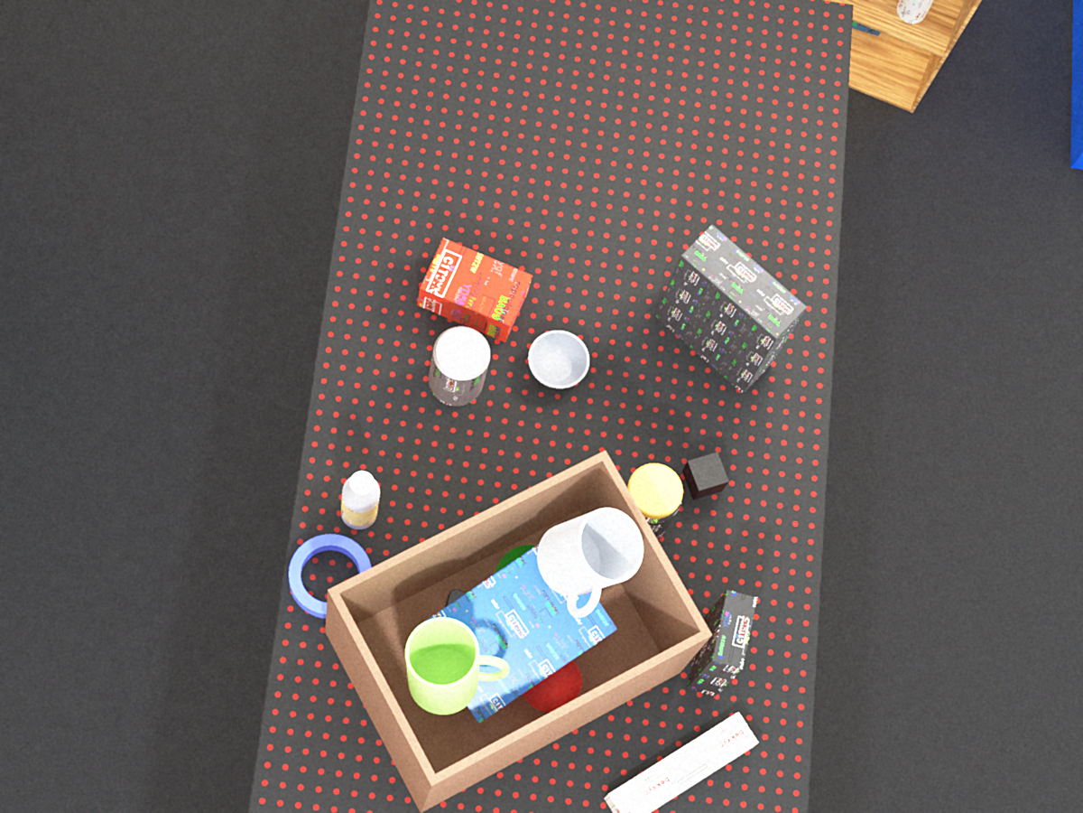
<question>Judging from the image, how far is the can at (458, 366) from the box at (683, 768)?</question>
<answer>About 0.58 m.</answer>
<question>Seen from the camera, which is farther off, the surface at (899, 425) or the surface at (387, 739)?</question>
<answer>The surface at (899, 425) is the farther one.</answer>
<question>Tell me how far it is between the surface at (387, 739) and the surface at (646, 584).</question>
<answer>It comes to 0.37 m.</answer>
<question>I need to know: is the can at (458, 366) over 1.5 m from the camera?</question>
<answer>Yes</answer>
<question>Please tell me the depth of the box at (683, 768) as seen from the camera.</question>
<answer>Approximately 2.56 m.</answer>
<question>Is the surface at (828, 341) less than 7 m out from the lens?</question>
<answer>Yes</answer>
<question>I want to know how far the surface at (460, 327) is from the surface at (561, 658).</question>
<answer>Around 0.46 m, point to point.</answer>
